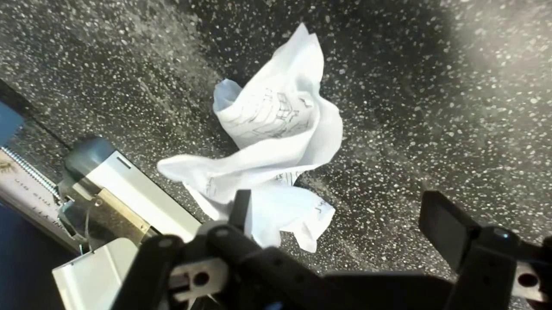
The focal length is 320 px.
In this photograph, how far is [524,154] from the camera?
18.9cm

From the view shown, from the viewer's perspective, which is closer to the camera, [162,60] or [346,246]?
[162,60]

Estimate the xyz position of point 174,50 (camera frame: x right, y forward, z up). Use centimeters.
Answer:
(-6.9, 21.1, 7.1)

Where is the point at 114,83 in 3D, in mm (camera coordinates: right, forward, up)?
(-126, 245, 57)

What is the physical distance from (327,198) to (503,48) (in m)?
0.152

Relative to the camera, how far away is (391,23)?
0.164 meters

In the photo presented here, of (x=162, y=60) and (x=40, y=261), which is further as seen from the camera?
(x=40, y=261)

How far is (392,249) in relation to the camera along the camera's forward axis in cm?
27.7

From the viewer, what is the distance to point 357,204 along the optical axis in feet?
0.832

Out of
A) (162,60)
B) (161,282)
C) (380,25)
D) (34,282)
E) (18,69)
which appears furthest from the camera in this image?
(34,282)

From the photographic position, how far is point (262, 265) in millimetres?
89

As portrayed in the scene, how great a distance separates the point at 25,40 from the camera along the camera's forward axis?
243mm

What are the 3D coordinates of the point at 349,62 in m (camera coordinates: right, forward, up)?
(0.042, 0.183, 0.055)

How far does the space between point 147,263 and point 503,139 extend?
7.86 inches

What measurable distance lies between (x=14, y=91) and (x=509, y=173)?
0.397 metres

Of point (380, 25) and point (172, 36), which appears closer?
point (380, 25)

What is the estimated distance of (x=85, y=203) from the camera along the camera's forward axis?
288 millimetres

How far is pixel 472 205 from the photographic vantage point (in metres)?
0.223

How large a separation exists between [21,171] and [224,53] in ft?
1.066

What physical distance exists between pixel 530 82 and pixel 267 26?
0.143 metres

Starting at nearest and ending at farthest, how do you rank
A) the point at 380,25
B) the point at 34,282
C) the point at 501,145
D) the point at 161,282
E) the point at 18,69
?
the point at 161,282, the point at 380,25, the point at 501,145, the point at 18,69, the point at 34,282

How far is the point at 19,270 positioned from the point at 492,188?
53.5 cm

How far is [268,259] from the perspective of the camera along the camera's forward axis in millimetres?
92
